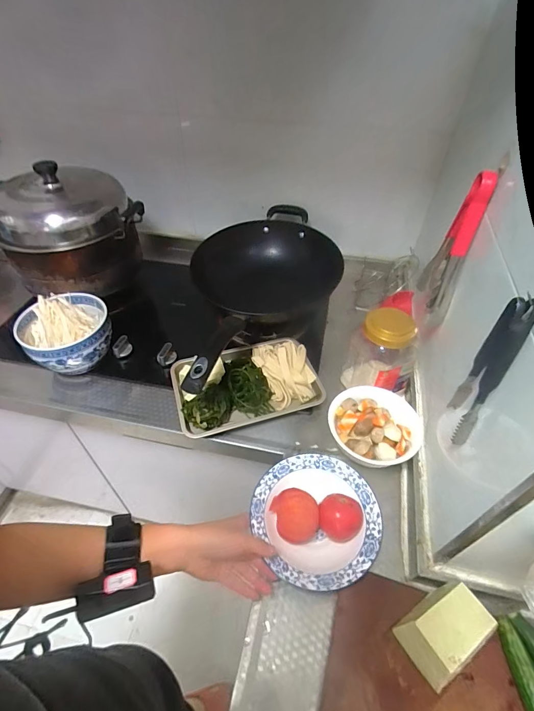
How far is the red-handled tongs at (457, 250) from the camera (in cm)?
55.1
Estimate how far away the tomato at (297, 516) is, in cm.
51.0
